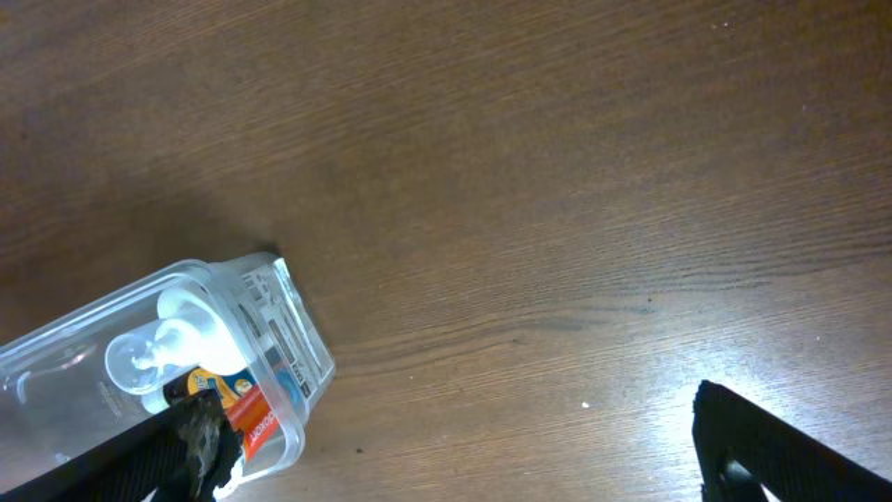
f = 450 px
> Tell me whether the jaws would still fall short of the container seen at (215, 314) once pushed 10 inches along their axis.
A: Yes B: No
B
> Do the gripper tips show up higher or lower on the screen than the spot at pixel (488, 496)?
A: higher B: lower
A
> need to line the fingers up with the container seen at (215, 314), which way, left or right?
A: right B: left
B
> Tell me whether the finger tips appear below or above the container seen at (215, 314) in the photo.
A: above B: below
B
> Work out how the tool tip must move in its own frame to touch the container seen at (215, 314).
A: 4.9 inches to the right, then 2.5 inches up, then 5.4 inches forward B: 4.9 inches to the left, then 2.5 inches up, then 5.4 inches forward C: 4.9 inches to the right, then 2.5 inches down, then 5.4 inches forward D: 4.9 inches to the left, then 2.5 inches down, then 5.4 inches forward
D
